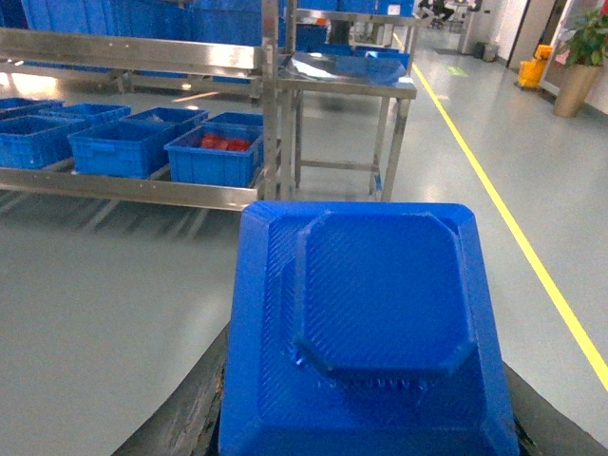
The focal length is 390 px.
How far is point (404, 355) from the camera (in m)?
0.061
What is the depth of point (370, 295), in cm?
6.4
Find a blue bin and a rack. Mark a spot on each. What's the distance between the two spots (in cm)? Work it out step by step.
Blue bin: at (364, 351), depth ≈ 6.0 cm
Rack: at (125, 54), depth ≈ 133.5 cm
Gap in the image plane ≈ 93.2 cm
Depth gap = 133.5 − 6.0 = 127.5 cm
Distance = √(gap in the image plane² + depth gap²) = √(93.2² + 127.5²) = 157.9 cm
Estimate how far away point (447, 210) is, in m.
0.074
